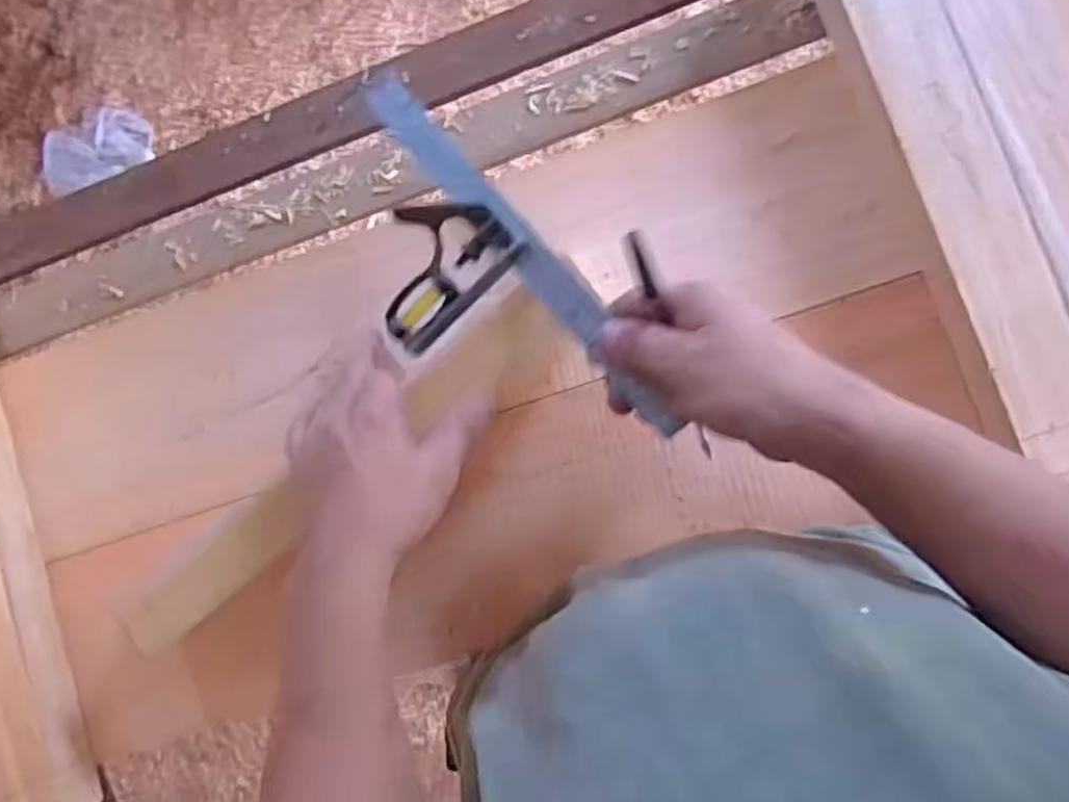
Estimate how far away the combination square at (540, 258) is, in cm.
46.7
